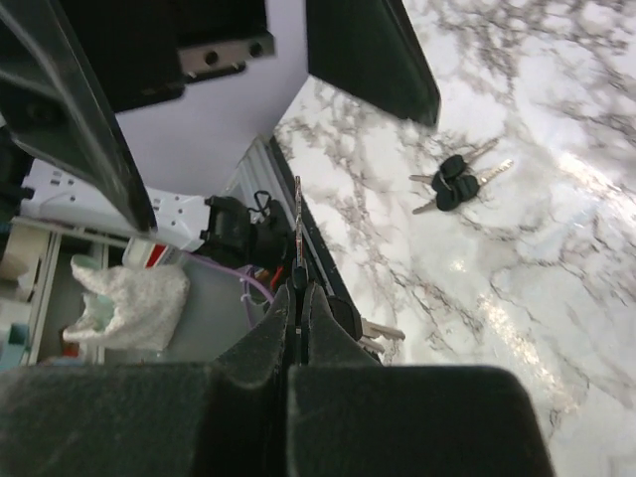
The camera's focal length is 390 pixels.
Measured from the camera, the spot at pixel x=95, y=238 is 2628 millimetres away.
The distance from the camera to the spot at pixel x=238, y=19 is 165 millimetres.
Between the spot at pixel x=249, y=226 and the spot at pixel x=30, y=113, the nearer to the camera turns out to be the spot at pixel x=30, y=113.
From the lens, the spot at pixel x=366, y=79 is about 140 millimetres away.
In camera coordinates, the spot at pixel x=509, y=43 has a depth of 400 millimetres.
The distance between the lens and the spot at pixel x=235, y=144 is 790 millimetres.
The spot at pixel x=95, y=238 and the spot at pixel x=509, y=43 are 2821 millimetres apart.
